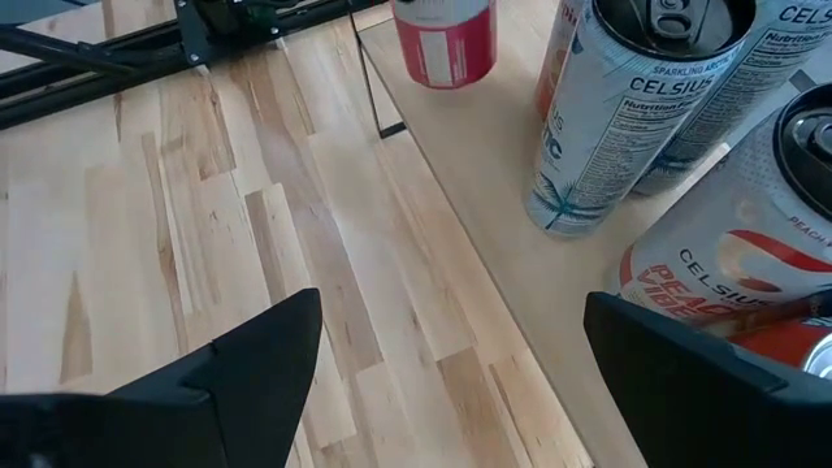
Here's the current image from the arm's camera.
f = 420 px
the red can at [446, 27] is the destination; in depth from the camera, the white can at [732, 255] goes farther
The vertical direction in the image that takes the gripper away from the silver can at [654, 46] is down.
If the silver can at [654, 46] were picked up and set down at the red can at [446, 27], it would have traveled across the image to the left.
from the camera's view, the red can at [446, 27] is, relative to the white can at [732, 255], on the left.
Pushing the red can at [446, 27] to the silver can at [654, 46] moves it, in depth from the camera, closer
